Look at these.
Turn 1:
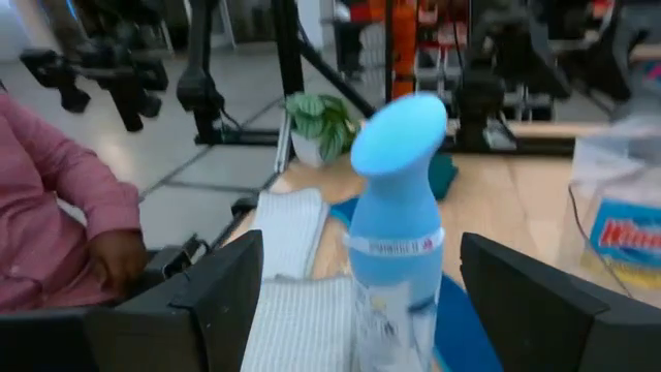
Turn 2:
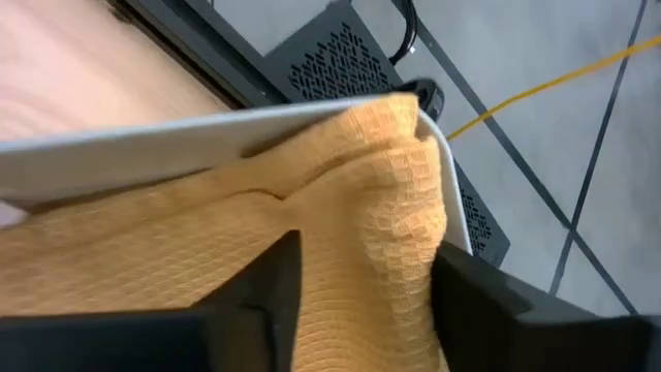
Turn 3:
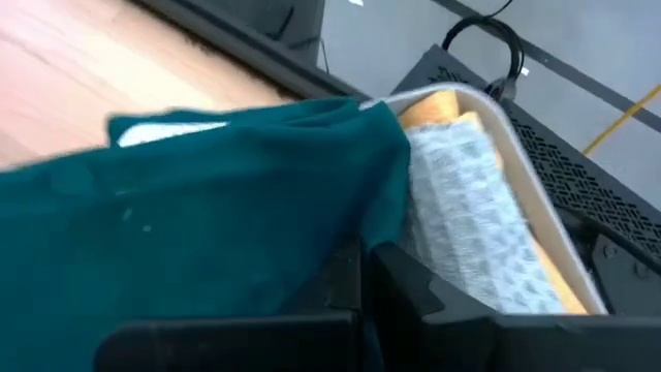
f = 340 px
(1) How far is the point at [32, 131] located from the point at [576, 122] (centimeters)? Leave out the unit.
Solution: 153.8
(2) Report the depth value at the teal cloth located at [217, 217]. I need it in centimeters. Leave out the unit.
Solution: 13.8
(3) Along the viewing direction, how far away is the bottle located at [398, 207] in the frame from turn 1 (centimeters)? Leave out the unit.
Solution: 17.8
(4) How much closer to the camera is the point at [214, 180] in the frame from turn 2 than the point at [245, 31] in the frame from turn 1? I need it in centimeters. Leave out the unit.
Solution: 527.0
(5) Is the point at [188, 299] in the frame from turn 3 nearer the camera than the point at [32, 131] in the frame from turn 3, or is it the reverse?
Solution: point at [188, 299] in the frame from turn 3
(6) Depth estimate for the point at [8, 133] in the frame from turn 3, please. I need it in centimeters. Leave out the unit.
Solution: 19.6
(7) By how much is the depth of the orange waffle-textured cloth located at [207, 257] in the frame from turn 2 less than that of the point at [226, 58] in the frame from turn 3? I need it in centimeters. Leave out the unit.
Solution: 10.4
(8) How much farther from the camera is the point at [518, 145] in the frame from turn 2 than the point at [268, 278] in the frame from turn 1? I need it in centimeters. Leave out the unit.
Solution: 128.8
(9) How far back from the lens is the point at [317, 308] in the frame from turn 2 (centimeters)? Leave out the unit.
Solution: 11.0
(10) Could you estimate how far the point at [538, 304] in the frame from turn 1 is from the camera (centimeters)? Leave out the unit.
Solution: 7.2
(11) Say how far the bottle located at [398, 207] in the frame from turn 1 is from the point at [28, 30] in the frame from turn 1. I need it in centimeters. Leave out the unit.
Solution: 525.4
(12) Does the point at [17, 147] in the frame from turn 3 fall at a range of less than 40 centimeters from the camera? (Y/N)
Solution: Y.
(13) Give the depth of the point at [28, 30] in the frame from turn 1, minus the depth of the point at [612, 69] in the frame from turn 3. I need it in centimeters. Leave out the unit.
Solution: 238.3
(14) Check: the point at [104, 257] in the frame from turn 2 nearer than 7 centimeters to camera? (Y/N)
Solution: N.
